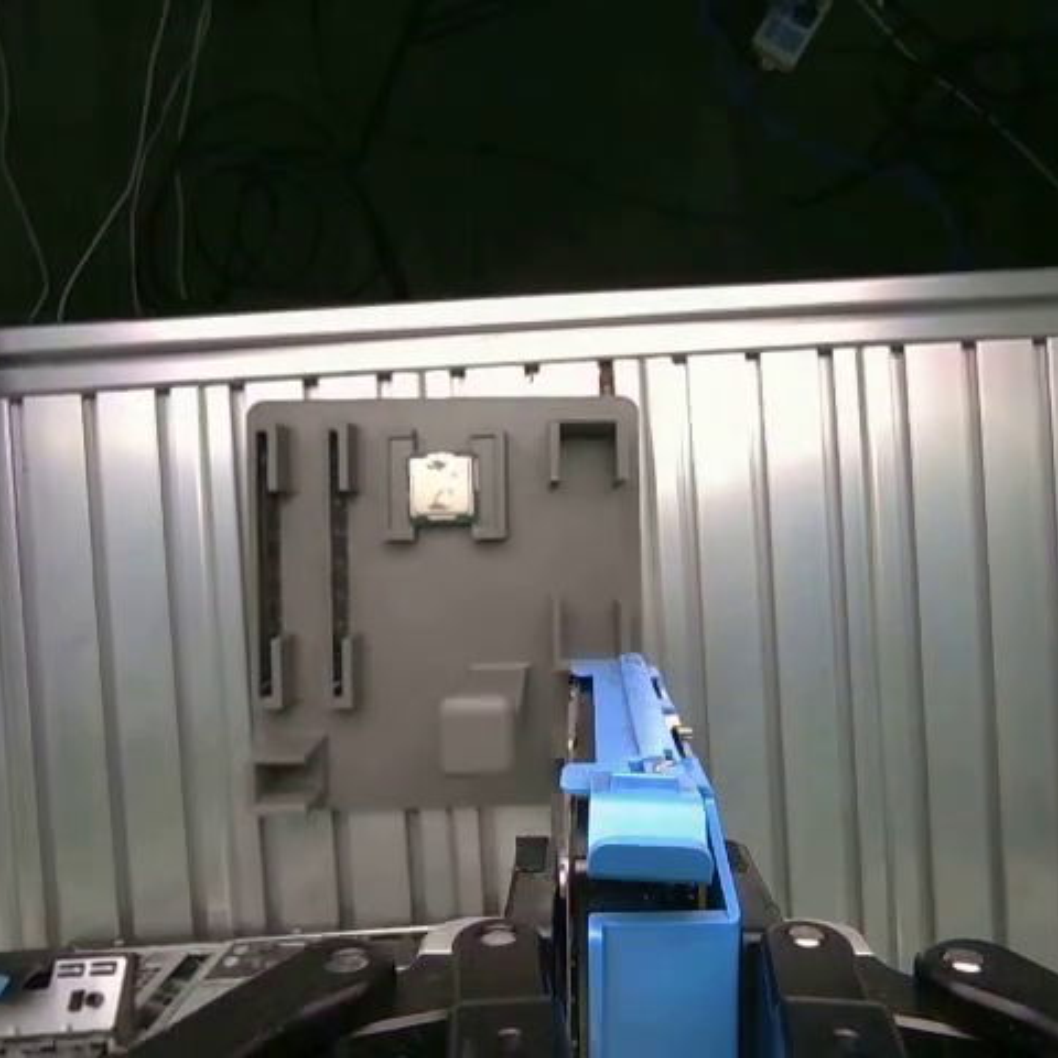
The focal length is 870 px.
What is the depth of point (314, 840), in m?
0.47
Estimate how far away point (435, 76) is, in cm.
128.2
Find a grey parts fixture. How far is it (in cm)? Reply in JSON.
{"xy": [444, 642], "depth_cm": 46.6}
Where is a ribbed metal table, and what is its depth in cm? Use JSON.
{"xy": [937, 576], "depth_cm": 47.7}
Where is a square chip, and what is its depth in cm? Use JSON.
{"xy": [439, 486], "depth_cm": 45.1}
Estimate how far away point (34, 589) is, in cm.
46.7
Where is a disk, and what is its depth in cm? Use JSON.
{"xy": [627, 739], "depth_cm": 17.2}
